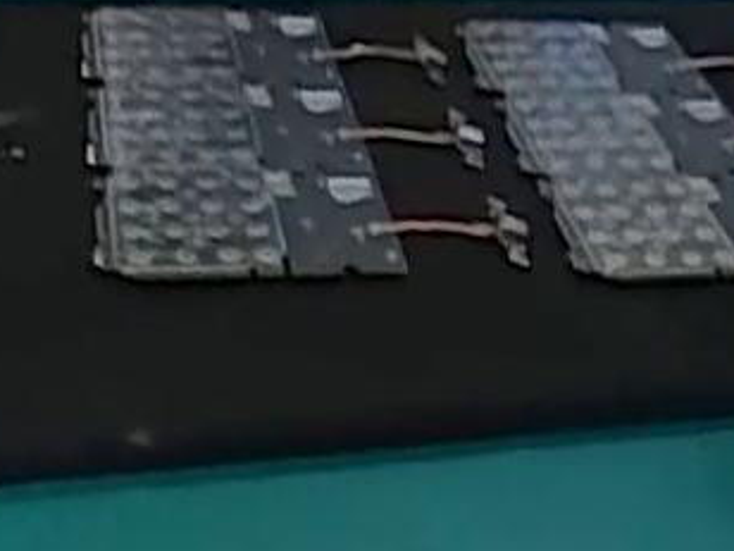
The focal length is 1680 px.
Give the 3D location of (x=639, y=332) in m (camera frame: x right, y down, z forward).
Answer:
(0.072, 0.015, 0.439)

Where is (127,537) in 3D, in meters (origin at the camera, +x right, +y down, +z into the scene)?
(-0.055, 0.060, 0.391)

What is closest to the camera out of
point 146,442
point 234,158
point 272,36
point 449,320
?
point 146,442

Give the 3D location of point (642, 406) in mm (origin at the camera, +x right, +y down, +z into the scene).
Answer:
(70, 33, 422)

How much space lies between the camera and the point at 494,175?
0.50 m

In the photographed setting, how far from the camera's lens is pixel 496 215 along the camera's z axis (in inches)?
18.67

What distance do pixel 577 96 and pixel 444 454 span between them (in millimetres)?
184

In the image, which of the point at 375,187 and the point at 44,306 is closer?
the point at 44,306

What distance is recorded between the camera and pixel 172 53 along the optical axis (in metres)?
0.53

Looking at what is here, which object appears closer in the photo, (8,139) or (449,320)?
(449,320)

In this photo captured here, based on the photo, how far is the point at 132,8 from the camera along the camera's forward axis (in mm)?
557

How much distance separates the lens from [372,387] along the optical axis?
0.42 metres

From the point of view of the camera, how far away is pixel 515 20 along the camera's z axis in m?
0.57

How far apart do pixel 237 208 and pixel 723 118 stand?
0.549ft

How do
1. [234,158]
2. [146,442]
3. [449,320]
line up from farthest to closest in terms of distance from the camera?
[234,158]
[449,320]
[146,442]

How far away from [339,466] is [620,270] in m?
0.11

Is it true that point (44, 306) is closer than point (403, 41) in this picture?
Yes

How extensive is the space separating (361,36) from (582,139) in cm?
8.9

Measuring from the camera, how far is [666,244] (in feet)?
1.53

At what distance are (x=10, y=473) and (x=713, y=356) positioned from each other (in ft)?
0.58

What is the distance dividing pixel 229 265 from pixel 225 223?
21mm

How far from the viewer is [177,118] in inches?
19.85

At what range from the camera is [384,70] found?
1.795 feet
